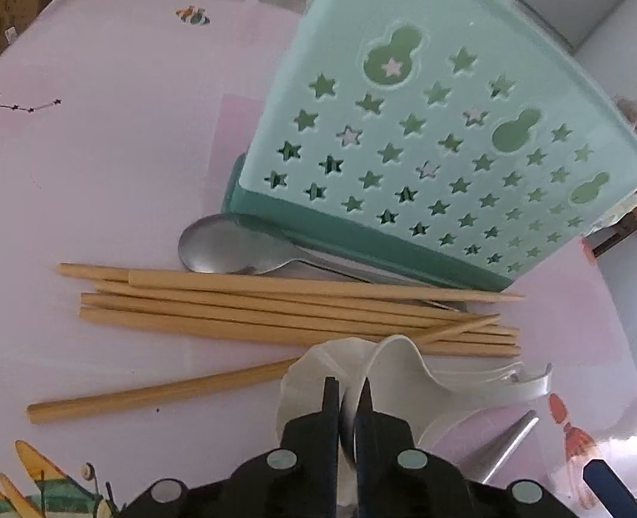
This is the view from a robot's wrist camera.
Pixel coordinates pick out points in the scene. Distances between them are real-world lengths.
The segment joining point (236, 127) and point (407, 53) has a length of 137 mm.
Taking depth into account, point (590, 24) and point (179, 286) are 2219 mm apart.
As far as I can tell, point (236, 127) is 222 mm from the camera.
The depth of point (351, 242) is 186 mm.
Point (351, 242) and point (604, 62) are 2061 mm apart.
